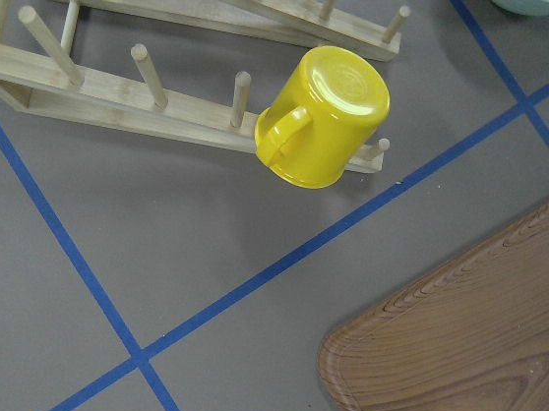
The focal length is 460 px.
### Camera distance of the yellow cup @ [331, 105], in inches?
The estimated depth of the yellow cup @ [331, 105] from the camera is 10.9 in.

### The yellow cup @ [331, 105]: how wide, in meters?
The real-world width of the yellow cup @ [331, 105] is close to 0.062 m.

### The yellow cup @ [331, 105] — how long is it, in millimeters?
At its longest, the yellow cup @ [331, 105] measures roughly 94 mm.

